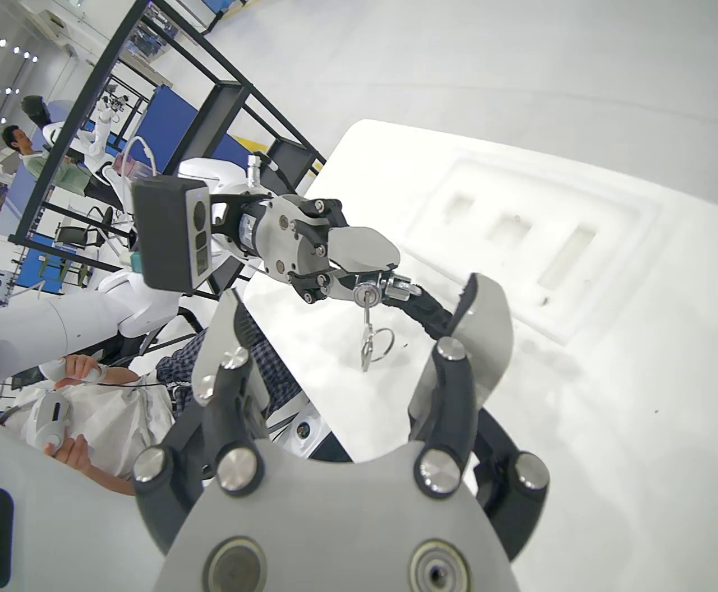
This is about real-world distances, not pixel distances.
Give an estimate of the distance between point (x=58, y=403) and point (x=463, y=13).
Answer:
249 cm
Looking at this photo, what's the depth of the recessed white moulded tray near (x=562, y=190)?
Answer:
37 cm
